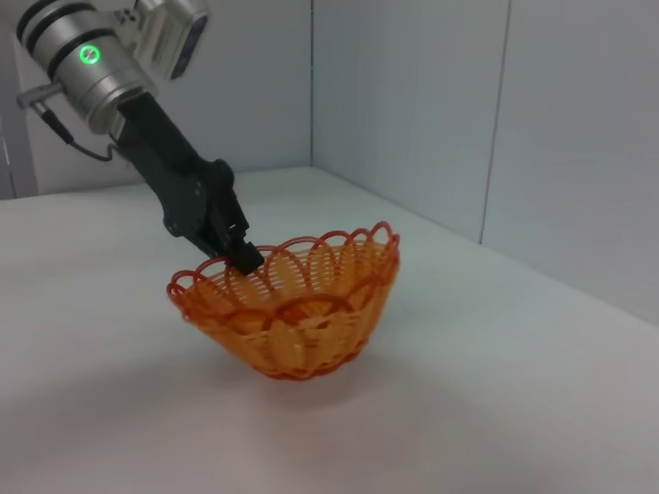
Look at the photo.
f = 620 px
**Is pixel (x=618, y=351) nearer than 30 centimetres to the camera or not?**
No

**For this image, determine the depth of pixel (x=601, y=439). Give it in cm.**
37.6 centimetres

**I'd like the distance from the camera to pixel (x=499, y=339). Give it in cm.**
48.6 centimetres

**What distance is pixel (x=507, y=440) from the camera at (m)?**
0.372 metres

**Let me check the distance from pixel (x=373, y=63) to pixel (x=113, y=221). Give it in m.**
0.374 metres

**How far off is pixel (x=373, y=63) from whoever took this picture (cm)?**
79.8 centimetres

